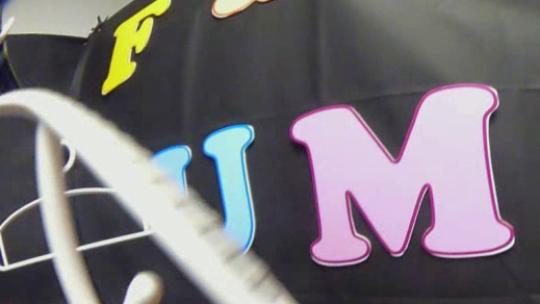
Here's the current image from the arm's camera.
- the point at 297,11 depth (millimetres): 646
- the point at 242,7 distance to camera (millimetres): 730
- the point at 273,86 depth (millimetres): 640
- the point at 538,160 depth from viewpoint (millimetres): 370
